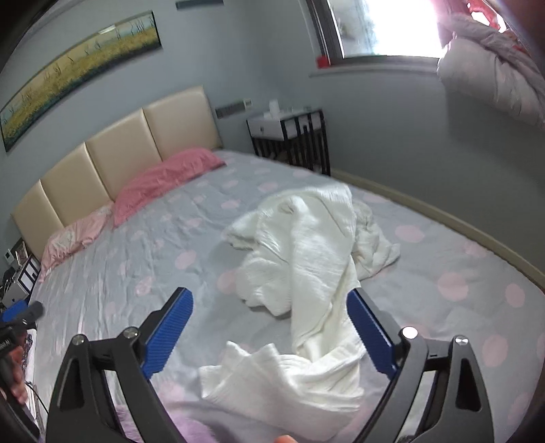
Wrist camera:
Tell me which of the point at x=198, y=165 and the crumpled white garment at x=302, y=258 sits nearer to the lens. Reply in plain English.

The crumpled white garment at x=302, y=258 is closer.

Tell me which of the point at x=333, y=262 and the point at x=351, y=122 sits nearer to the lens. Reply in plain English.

The point at x=333, y=262 is closer.

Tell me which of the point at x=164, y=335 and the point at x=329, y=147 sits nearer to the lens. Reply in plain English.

The point at x=164, y=335 is closer.

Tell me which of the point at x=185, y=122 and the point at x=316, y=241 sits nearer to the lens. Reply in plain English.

The point at x=316, y=241 is closer.

